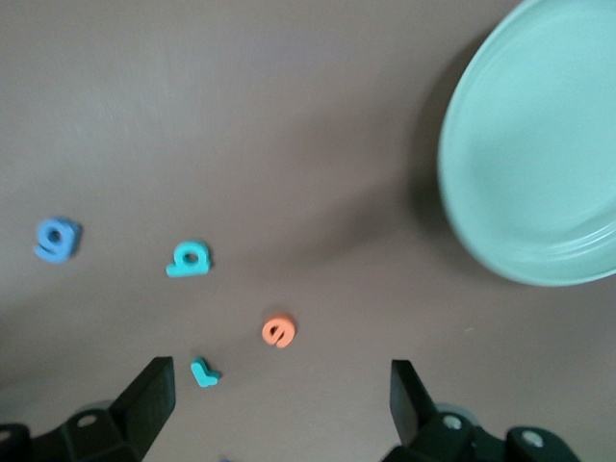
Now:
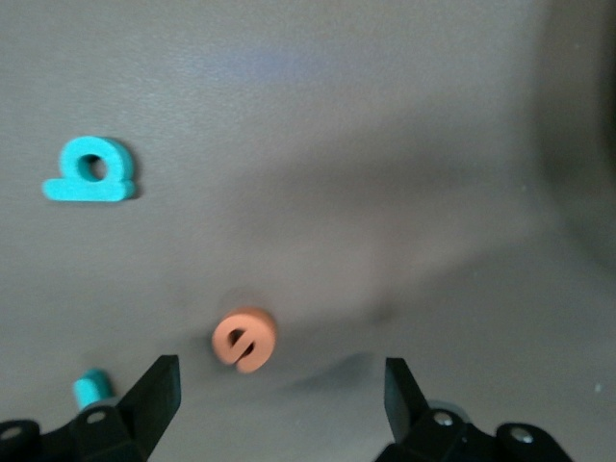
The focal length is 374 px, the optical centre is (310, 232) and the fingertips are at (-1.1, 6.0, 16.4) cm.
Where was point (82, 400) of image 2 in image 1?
[196, 374]
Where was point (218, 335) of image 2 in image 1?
[264, 331]
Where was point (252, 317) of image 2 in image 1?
[281, 319]
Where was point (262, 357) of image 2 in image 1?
[289, 339]
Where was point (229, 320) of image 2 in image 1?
[268, 322]
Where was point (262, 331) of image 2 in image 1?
[287, 326]
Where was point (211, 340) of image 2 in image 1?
[260, 334]
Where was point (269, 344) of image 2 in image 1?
[291, 332]
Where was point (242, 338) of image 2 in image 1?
[277, 331]
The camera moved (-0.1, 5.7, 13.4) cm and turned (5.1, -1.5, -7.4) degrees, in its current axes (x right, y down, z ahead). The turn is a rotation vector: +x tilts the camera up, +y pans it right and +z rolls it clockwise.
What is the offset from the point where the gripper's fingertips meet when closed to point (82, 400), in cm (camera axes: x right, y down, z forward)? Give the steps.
Same point in image 1: (196, 374)
Lens distortion: small
Corrected for the turn = (196, 374) rotated by (-5.1, 1.5, 7.4) degrees = (183, 396)
Parallax in x = 183 - 82 = 101 px
Pixels from centre = 183 - 310 = -127 px
Depth = (focal length * move right - pixels from centre * move ahead) / parallax = (374 * (-0.1) - (-127) * 13.4) / 101 = (-37.4 - (-1701.8)) / 101 = 1664.4 / 101 = 16.5 cm
Right of the camera: about -10.2 cm
Down from the camera: about 7.5 cm
Offset = (right, down, depth) - fingertips = (-10.2, 7.5, 16.5) - (-1.1, 6.0, 16.4) = (-9.1, 1.5, 0.1) cm
Is that point where the fingertips would close? no
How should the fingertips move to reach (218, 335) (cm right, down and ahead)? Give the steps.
Same point in image 1: (264, 331)
Lens distortion: small
Corrected for the turn = (264, 331) rotated by (-5.1, 1.5, 7.4) degrees = (258, 361)
Parallax in x = 258 - 218 = 40 px
Pixels from centre = 258 - 310 = -52 px
Depth = (focal length * move right - pixels from centre * move ahead) / parallax = (374 * (-0.1) - (-52) * 13.4) / 40 = (-37.4 - (-696.8)) / 40 = 659.4 / 40 = 16.5 cm
Right of the camera = (x - centre x) * depth / focal length = (218 - 310) * 16.5 / 374 = -4.1 cm
Down from the camera = (y - centre y) * depth / focal length = (335 - 232) * 16.5 / 374 = 4.5 cm
Offset = (right, down, depth) - fingertips = (-4.1, 4.5, 16.5) - (-1.1, 6.0, 16.4) = (-3.0, -1.5, 0.1) cm
Is that point where the fingertips would close? maybe
